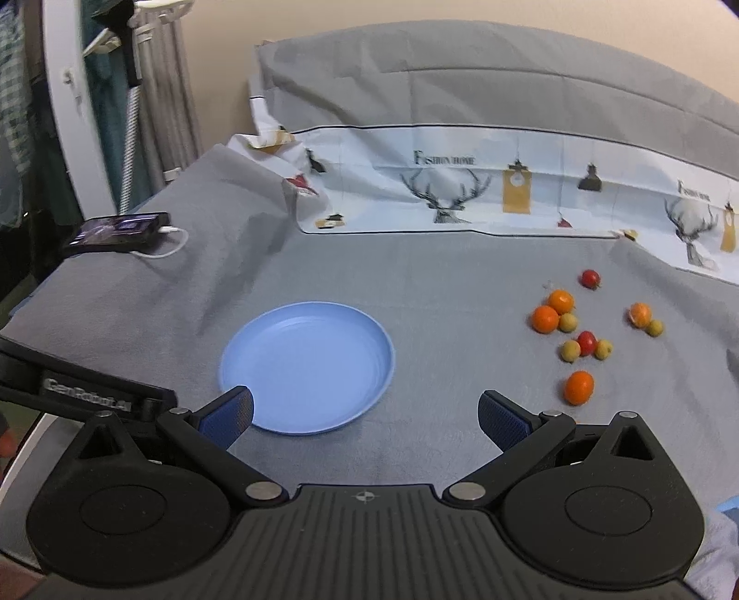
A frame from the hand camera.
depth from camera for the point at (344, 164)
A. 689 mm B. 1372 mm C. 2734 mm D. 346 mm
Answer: A
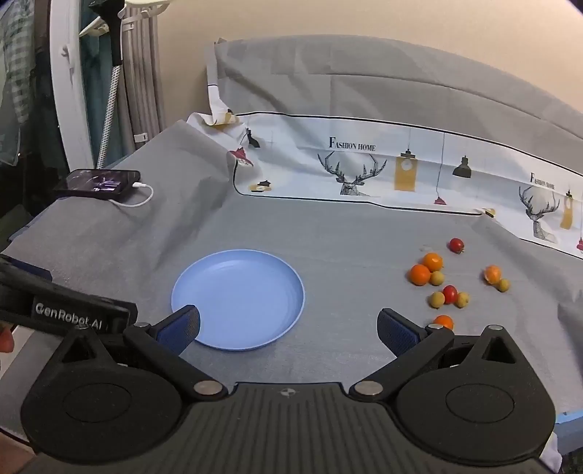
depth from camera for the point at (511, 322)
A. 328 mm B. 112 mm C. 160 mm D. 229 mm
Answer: A
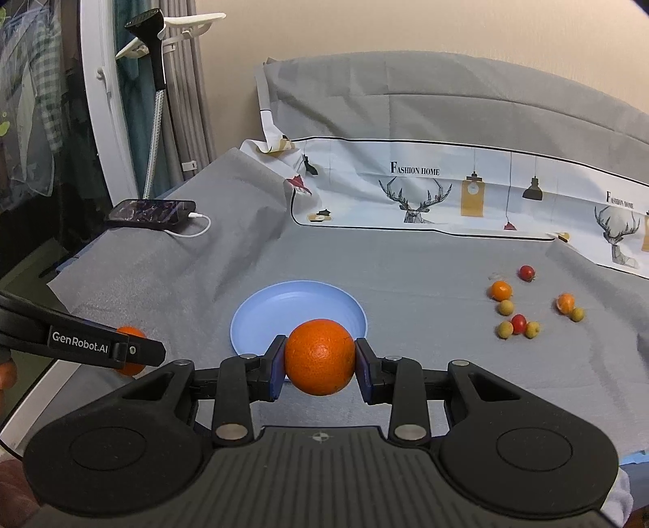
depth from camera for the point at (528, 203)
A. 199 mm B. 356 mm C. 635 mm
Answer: C
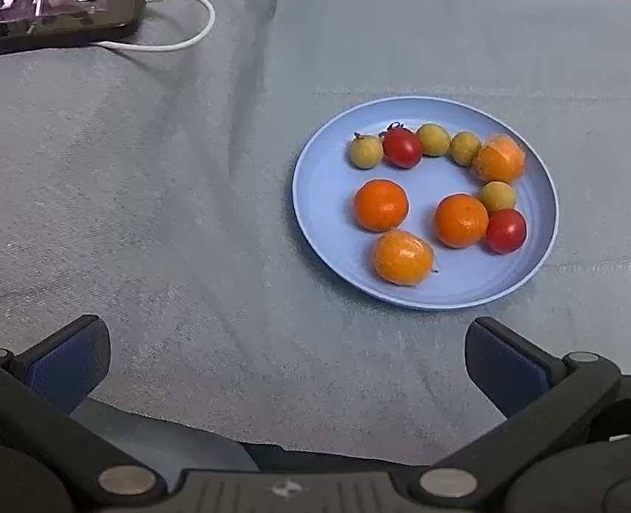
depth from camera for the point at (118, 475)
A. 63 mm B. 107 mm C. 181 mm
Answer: A
